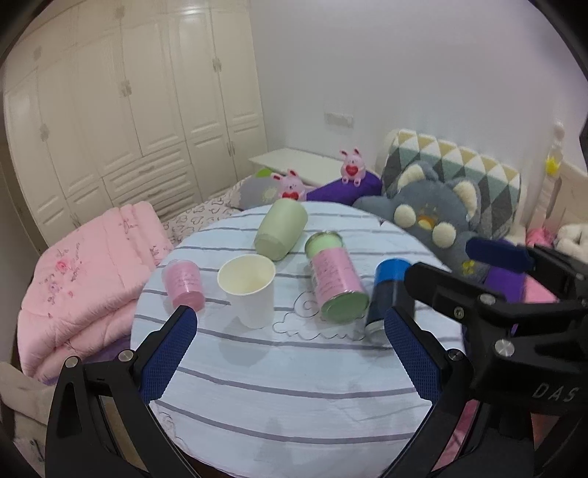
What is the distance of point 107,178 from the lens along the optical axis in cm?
131.9

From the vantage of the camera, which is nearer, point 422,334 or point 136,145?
point 422,334

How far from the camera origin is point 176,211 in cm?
184.3

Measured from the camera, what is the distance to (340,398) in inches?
8.17

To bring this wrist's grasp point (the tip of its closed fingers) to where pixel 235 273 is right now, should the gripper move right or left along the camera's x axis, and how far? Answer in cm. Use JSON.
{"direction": "left", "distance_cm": 7.0}

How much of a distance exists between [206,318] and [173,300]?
57 millimetres

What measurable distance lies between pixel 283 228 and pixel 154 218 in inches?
42.08

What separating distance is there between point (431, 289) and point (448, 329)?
0.845ft

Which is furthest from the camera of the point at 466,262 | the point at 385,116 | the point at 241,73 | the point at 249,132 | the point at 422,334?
the point at 249,132

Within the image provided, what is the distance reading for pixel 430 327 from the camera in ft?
0.842

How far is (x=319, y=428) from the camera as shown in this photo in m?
0.180

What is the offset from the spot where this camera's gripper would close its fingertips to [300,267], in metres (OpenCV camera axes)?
(0.020, 0.010, 0.258)

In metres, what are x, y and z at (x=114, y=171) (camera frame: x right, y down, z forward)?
(-1.380, -0.559, 1.332)

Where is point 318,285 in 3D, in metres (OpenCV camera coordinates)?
(0.039, 0.056, 0.290)

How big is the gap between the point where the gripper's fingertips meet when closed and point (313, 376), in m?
0.166

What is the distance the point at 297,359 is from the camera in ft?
0.842

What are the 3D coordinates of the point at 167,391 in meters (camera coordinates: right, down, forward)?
(-0.159, 0.196, 0.217)

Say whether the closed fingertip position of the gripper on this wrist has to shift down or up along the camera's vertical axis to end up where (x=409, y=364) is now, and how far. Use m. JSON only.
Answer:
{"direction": "down", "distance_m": 0.017}

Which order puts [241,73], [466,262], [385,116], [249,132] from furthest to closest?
1. [249,132]
2. [241,73]
3. [385,116]
4. [466,262]

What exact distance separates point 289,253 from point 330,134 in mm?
1322

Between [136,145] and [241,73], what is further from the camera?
[241,73]

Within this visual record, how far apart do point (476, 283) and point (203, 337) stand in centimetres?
32.1

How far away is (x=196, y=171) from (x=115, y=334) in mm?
1566

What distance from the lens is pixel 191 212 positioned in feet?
4.886

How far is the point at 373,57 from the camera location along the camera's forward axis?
87.4cm

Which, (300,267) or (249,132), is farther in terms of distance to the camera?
(249,132)

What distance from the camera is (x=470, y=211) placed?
0.635 m
